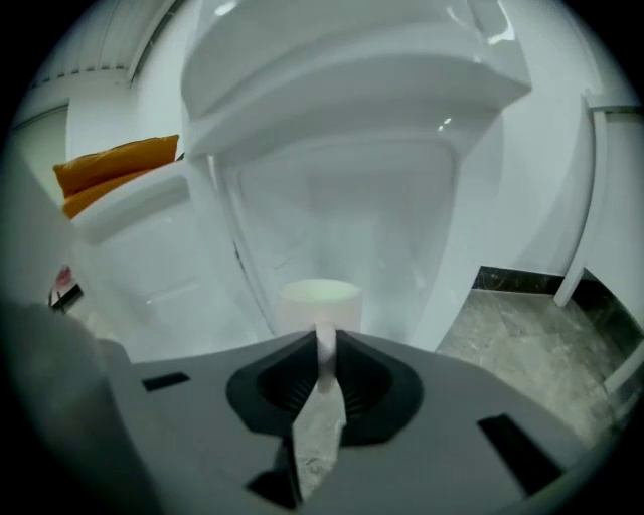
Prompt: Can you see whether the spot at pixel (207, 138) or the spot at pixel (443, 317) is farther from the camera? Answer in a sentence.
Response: Depth comparison of the spot at pixel (207, 138) and the spot at pixel (443, 317): the farther is the spot at pixel (443, 317).

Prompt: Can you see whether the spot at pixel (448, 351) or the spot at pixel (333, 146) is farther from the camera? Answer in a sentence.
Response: Depth comparison of the spot at pixel (448, 351) and the spot at pixel (333, 146): the farther is the spot at pixel (448, 351).

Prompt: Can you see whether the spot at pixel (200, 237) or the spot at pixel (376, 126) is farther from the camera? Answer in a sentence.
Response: Depth comparison of the spot at pixel (200, 237) and the spot at pixel (376, 126): the farther is the spot at pixel (200, 237).

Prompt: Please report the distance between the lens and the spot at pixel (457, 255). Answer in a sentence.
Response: Relative to the camera, the spot at pixel (457, 255) sits at a depth of 106 mm.

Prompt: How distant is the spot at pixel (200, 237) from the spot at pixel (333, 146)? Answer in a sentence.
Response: The real-world distance between the spot at pixel (333, 146) and the spot at pixel (200, 237) is approximately 207 mm.

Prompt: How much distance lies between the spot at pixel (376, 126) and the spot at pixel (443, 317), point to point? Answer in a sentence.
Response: The spot at pixel (376, 126) and the spot at pixel (443, 317) sit about 189 mm from each other.

